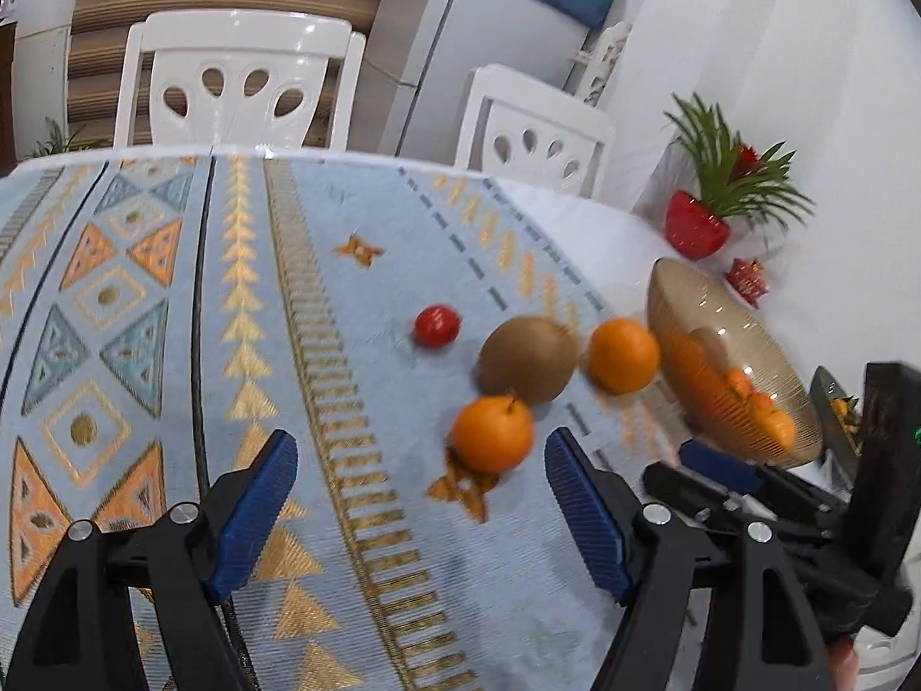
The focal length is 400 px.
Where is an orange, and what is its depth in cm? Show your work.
Position in the image: (494, 430)
Opposite edges: (453, 451), (532, 417)
Apparent span = √((532 - 453)² + (451 - 417)²) = 86 px
Real span ≈ 4.3 cm
Depth = focal length × real span / apparent span = 400 × 4.3 / 86 = 20.0 cm
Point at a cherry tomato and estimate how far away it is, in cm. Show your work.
Position in the image: (437, 325)
Opposite edges: (414, 326), (460, 326)
Apparent span = 460 - 414 = 46 px
Real span ≈ 2.9 cm
Depth = focal length × real span / apparent span = 400 × 2.9 / 46 = 25.2 cm
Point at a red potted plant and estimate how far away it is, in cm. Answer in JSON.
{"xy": [723, 166], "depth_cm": 54.0}
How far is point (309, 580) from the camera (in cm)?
13.7
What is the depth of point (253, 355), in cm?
21.0
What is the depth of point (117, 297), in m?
0.201
